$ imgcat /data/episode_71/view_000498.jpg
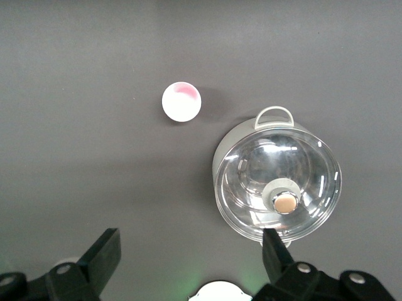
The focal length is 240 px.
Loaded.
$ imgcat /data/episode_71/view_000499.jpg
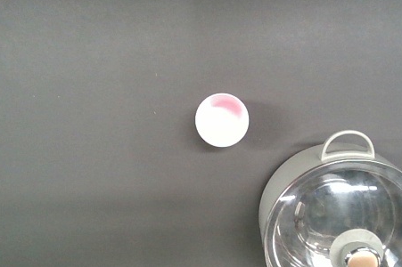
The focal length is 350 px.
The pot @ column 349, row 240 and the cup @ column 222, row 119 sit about 10.0 inches from each other.
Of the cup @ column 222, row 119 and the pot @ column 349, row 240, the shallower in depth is the pot.
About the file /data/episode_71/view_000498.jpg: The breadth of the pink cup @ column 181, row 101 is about 3.1 inches.
